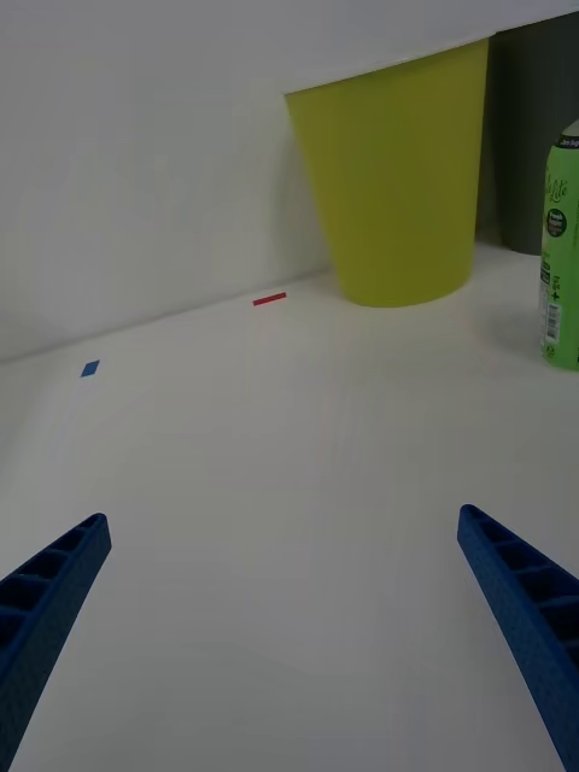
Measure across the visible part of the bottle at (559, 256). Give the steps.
Physical size ≈ 16.3 cm
Opposite edges: (559, 136), (559, 366)
Size in pixels = 366 − 136 = 230 px
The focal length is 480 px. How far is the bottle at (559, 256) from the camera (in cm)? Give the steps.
Depth = focal length × physical size / size in pixels = 480 × 16.3 / 230 = 34.0 cm
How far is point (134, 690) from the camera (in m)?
0.23
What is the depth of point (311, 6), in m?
0.52
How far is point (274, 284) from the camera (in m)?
0.68
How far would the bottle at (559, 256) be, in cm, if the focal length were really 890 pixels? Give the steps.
Depth = focal length × physical size / size in pixels = 890 × 16.3 / 230 = 63.1 cm
